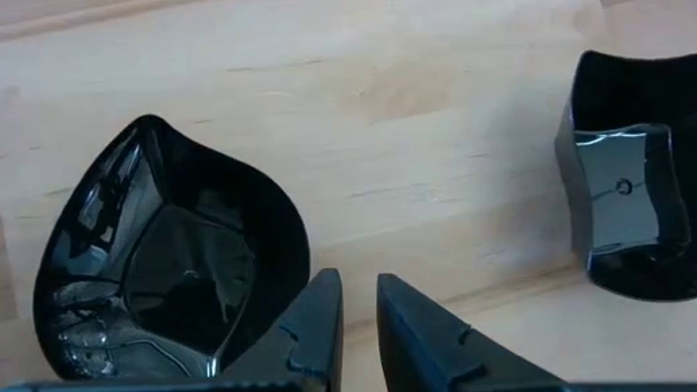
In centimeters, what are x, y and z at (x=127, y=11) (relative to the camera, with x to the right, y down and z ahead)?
(-9.0, -7.5, 17.5)

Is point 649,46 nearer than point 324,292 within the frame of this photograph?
No

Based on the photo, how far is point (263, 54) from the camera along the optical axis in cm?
18.0

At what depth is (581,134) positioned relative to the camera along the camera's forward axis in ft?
0.636

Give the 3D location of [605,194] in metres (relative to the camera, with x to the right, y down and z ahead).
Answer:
(0.110, 0.000, 0.191)

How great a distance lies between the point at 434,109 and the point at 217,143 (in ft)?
0.297

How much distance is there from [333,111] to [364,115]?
0.013 m

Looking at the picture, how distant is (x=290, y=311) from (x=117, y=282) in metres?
0.091

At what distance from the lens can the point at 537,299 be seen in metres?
0.180

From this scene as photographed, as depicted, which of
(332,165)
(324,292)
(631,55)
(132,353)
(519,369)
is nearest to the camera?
(519,369)

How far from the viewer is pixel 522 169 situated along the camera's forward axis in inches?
7.41

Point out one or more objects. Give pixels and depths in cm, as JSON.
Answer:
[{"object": "wavy square dish", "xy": [658, 169], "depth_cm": 19.6}, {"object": "leaf-shaped dish", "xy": [159, 276], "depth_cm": 14.7}]

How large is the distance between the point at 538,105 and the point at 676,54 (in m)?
0.073

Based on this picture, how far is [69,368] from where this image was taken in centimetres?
12.8

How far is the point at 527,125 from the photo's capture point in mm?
192

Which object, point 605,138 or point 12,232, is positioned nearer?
point 12,232

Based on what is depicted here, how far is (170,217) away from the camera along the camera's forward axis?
149mm

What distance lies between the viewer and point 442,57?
19.1 cm
